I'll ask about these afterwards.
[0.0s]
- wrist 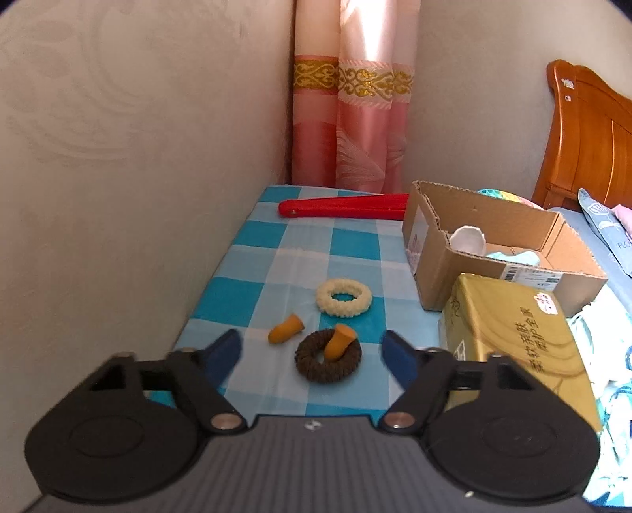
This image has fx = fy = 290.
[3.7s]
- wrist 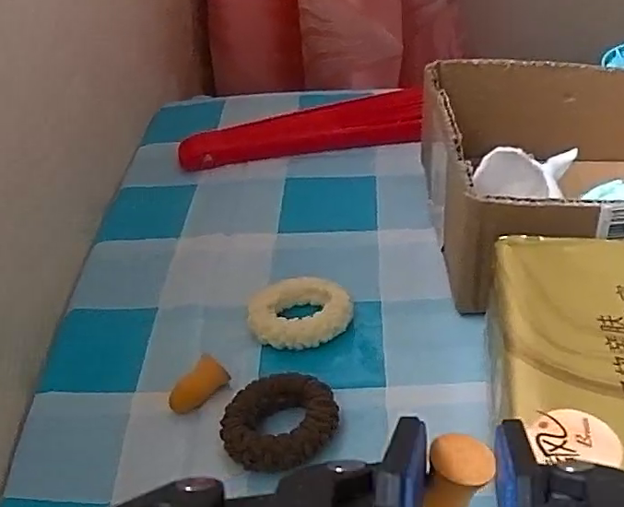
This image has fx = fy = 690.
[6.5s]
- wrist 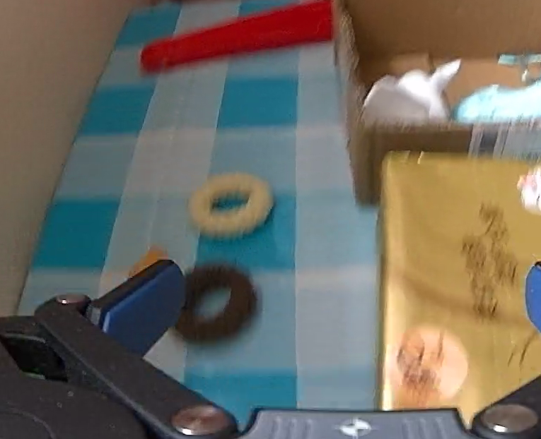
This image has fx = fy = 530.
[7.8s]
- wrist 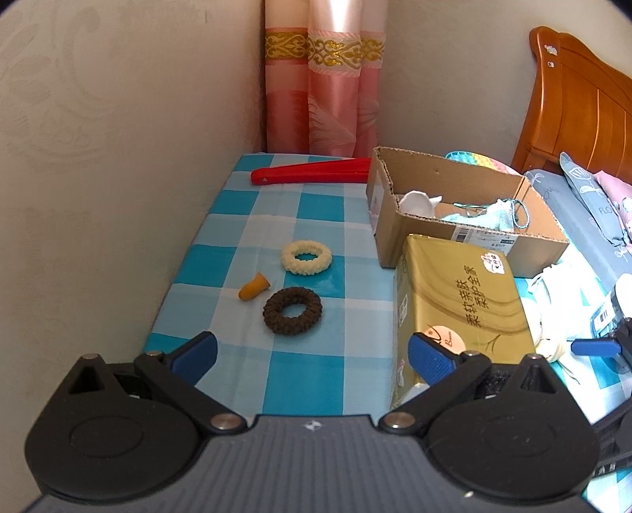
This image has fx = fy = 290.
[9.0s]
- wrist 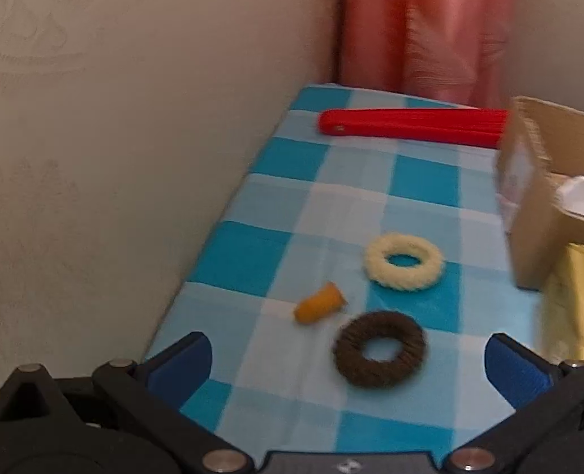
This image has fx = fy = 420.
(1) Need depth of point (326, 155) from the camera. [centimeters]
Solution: Around 34.5 cm.
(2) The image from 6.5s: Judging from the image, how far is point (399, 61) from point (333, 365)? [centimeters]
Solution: 22.7 cm or so.
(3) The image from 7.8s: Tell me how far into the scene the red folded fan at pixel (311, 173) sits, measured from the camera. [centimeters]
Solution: Maybe 39.5 cm.
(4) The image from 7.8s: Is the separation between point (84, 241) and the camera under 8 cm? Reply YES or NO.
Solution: NO
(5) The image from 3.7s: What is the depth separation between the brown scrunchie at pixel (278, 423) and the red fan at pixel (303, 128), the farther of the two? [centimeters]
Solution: By about 17.3 cm.
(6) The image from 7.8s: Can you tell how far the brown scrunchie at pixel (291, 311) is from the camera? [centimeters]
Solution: About 24.5 cm from the camera.
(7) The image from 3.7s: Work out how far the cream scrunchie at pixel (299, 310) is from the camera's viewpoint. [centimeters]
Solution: About 32.7 cm.
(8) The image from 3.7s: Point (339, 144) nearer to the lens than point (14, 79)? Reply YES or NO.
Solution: NO
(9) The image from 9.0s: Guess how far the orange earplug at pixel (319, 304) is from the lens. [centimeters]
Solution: Maybe 22.2 cm.
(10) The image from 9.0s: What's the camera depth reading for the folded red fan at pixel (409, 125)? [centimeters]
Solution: Roughly 35.7 cm.
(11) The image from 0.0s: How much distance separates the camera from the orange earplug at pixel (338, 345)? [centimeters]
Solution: The camera is 19.7 cm from the orange earplug at pixel (338, 345).
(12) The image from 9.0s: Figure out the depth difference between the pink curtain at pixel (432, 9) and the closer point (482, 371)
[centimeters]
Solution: About 21.7 cm further away.
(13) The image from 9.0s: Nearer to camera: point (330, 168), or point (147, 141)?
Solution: That's point (147, 141).
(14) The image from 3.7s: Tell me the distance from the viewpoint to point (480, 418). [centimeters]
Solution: Around 26.8 cm.
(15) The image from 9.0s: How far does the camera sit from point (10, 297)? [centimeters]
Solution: It's about 12.0 cm away.
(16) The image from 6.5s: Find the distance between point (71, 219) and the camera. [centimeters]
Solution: It's roughly 32.3 cm from the lens.
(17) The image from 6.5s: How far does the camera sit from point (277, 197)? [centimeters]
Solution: 31.4 cm from the camera.
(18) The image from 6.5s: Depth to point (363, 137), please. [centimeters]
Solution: It's about 25.3 cm away.
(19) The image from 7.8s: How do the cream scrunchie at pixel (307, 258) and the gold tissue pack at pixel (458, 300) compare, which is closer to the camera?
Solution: The gold tissue pack is nearer the lens.
